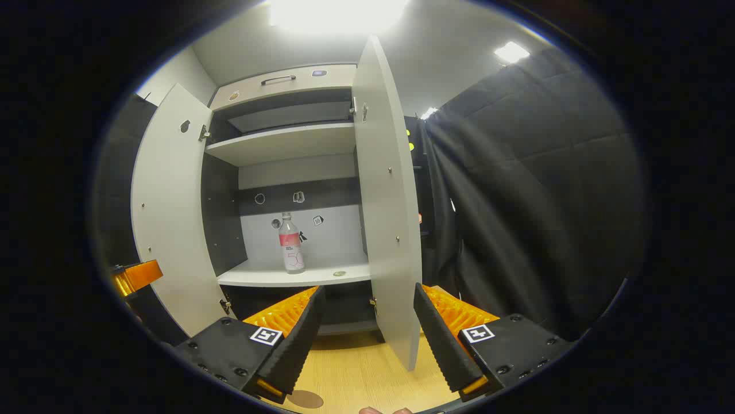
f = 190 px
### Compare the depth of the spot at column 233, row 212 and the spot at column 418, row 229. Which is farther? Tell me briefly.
The spot at column 233, row 212 is deeper.

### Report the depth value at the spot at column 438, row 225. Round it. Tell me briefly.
About 105 cm.

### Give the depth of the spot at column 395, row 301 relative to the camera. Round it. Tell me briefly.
It's roughly 25 cm from the lens.

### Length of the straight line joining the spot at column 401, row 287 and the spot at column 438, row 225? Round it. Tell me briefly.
My estimate is 91 cm.

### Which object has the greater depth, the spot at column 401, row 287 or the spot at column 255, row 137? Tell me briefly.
The spot at column 255, row 137 is the farther one.

